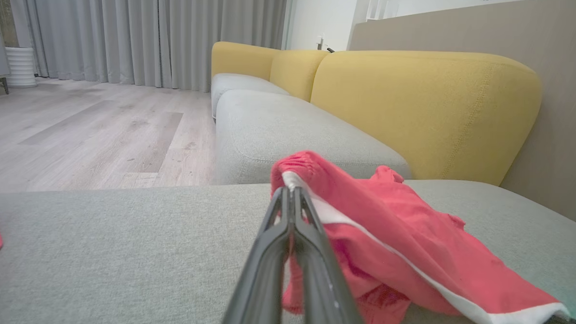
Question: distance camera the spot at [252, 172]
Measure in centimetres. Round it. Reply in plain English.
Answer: 57 centimeters from the camera.

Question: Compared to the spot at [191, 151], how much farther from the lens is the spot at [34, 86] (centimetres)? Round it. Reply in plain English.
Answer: About 90 centimeters further away.

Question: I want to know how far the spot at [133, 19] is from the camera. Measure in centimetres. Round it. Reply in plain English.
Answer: It's about 286 centimeters away.

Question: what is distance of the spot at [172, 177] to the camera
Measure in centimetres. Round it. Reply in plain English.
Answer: It's 108 centimeters away.

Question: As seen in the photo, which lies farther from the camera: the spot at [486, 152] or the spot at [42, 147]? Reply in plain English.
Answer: That's the spot at [42, 147].

